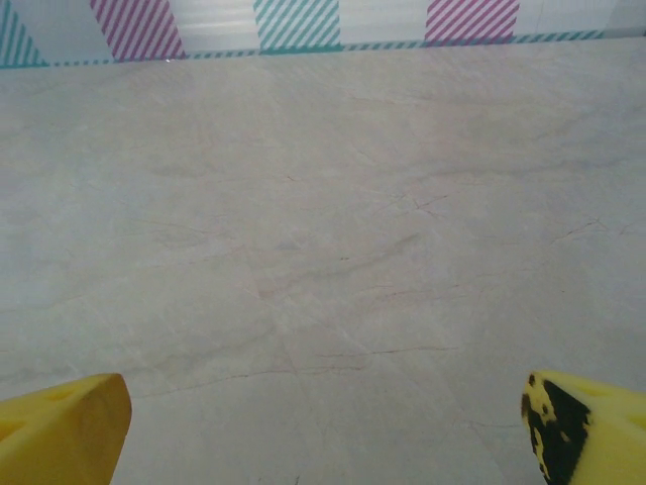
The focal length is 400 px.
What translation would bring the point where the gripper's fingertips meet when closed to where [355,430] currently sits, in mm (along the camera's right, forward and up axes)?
(14, 69, -42)

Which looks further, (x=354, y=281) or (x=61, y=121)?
(x=61, y=121)

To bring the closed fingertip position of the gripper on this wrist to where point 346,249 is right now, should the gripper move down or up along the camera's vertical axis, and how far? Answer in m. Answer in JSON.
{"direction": "up", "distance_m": 0.032}

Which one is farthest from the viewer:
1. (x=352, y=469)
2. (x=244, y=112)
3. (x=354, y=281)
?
(x=244, y=112)

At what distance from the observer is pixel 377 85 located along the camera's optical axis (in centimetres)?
34.6

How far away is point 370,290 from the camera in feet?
0.678

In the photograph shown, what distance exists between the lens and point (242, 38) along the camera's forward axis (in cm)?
42.6

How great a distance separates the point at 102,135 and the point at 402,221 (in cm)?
26.1

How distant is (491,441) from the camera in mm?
155

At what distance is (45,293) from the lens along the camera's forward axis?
22.4cm

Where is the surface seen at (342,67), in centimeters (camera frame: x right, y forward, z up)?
(2.3, 37.4, 16.7)

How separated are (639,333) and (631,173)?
0.121m

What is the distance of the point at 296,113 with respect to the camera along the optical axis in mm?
326

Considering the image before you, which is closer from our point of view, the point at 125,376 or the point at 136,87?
the point at 125,376

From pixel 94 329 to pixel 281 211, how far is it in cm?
12.3

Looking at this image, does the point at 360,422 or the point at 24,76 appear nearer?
the point at 360,422

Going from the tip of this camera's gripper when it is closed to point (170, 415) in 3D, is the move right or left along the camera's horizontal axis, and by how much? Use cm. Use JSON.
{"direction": "left", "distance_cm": 6.7}

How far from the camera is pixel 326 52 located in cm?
42.9

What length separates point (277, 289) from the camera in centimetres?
21.2

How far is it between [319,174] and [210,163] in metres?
0.083

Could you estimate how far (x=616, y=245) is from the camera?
212 mm

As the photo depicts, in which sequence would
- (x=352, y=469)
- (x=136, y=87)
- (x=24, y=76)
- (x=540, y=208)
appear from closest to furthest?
(x=352, y=469), (x=540, y=208), (x=136, y=87), (x=24, y=76)

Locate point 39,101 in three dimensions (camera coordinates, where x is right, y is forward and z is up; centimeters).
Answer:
(-27.0, 38.1, 13.8)

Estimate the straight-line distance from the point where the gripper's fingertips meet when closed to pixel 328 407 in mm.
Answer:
84

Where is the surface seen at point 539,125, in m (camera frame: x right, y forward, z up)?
(0.162, 0.287, 0.086)

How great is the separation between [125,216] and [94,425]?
205mm

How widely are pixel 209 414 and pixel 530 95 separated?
324 mm
